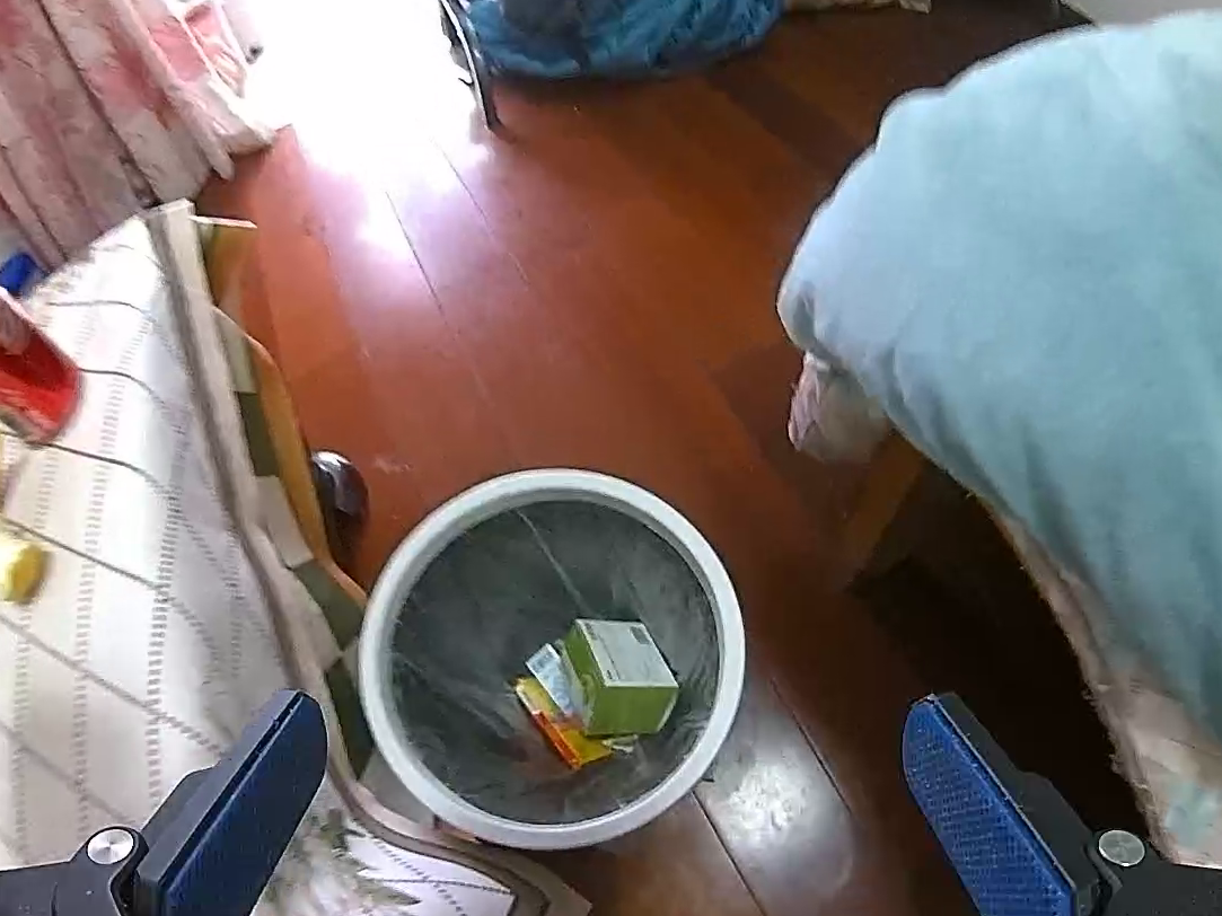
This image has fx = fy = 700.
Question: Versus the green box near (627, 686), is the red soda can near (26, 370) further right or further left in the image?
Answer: left

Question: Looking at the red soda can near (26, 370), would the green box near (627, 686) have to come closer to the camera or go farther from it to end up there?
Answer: closer

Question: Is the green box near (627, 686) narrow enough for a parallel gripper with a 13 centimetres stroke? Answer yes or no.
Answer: yes

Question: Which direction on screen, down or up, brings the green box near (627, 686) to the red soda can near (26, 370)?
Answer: up

